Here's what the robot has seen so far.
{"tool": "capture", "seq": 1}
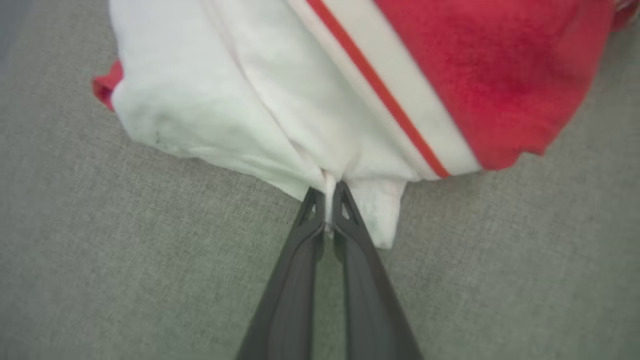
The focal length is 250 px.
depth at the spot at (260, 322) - 0.05 m
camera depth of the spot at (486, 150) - 0.08 m
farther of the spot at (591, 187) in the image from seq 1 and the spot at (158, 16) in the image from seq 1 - the spot at (591, 187) in the image from seq 1
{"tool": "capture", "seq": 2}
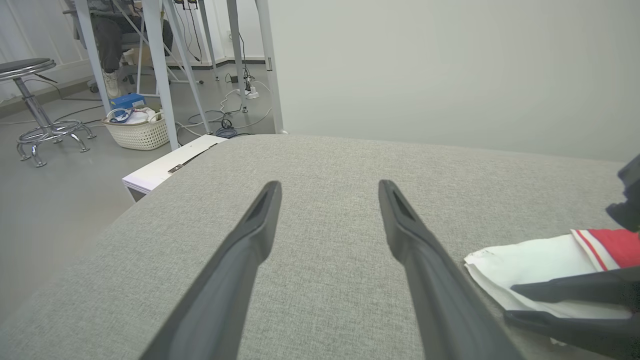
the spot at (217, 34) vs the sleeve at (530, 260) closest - the sleeve at (530, 260)
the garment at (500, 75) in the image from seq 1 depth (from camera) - 0.07 m
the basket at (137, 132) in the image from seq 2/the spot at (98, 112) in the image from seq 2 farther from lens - the spot at (98, 112) in the image from seq 2
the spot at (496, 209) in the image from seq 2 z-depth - 0.27 m
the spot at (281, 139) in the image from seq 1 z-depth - 0.08 m
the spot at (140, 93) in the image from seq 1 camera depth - 0.08 m
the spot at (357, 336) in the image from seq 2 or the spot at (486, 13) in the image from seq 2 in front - the spot at (357, 336) in the image from seq 2
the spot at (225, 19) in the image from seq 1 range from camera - 0.08 m
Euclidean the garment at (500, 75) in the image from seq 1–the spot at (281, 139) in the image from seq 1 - 0.07 m
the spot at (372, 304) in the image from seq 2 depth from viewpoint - 0.19 m
